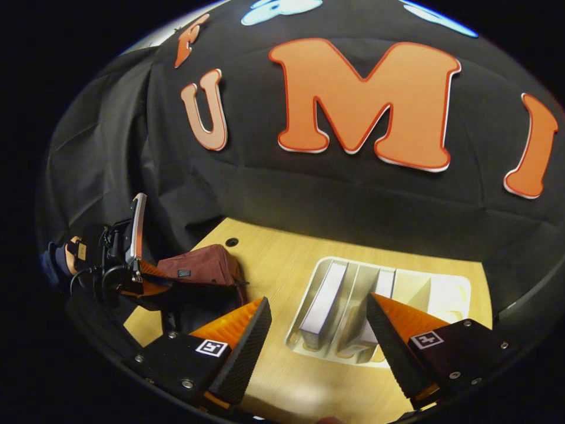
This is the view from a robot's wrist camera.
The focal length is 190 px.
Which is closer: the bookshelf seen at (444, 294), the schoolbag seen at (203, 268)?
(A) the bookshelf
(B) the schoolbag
(A)

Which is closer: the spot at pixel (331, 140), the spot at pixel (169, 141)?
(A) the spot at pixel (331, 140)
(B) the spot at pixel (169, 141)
(A)

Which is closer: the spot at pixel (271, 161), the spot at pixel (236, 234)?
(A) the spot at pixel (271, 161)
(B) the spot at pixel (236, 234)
(A)

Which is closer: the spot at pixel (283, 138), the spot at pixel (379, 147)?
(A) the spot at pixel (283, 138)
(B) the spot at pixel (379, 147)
(B)

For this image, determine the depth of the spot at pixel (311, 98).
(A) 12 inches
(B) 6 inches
(A)

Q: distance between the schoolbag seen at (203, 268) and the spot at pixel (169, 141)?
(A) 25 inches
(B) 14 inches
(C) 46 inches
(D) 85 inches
(A)

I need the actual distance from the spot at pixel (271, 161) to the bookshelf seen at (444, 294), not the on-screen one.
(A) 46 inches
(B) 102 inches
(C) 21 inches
(C)

